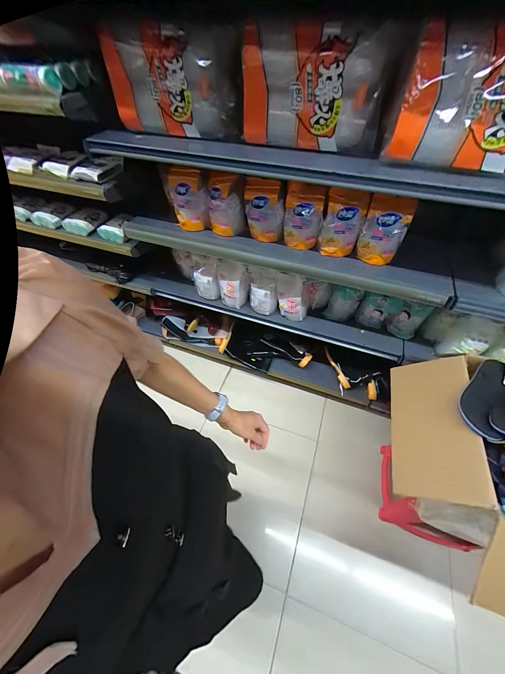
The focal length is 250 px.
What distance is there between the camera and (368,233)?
795 mm

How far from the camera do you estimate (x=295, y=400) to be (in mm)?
1439

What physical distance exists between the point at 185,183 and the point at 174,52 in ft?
1.034

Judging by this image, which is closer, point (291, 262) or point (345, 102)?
point (345, 102)

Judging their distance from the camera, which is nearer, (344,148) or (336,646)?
(344,148)

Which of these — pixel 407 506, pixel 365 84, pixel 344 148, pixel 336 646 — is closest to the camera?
pixel 365 84

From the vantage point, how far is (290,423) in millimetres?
1381

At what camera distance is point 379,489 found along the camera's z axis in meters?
1.143

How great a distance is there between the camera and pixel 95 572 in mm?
212

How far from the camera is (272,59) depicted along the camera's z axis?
2.266 feet

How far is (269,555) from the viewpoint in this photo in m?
1.062

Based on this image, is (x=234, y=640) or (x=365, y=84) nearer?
(x=365, y=84)

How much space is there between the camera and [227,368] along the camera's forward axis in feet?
5.172

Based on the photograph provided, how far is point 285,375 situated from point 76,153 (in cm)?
141.6

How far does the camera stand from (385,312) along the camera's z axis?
0.993 m

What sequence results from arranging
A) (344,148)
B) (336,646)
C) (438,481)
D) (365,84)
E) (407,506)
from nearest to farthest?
(365,84) → (438,481) → (344,148) → (336,646) → (407,506)

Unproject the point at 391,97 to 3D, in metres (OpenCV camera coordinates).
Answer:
(0.321, -0.554, 0.580)

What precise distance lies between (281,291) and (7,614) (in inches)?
41.17

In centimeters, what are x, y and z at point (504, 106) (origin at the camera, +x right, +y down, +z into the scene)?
(48.2, -44.0, 47.9)

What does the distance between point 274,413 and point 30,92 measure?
158.0cm

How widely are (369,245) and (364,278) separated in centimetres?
11.1

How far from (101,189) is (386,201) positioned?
1000mm

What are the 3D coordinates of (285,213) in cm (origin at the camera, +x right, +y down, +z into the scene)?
(11.0, -41.1, 83.8)
